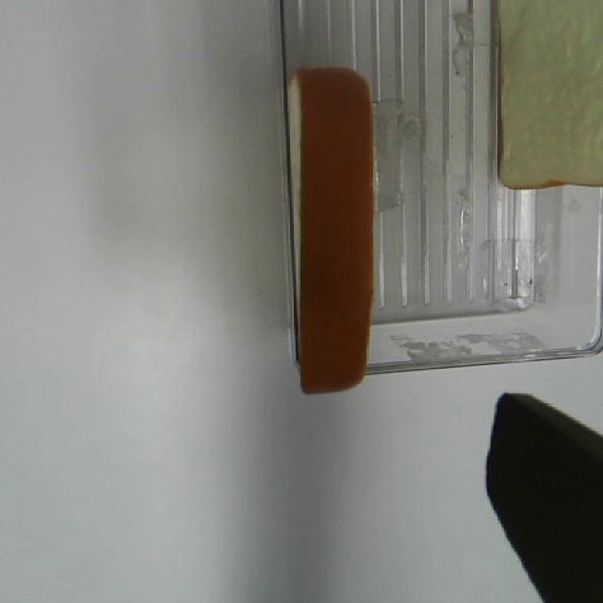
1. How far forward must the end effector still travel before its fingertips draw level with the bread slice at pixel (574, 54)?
5.2 inches
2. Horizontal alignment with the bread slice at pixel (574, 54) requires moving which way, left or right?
Right
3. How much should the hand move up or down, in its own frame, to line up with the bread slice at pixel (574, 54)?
Up by 2.6 inches
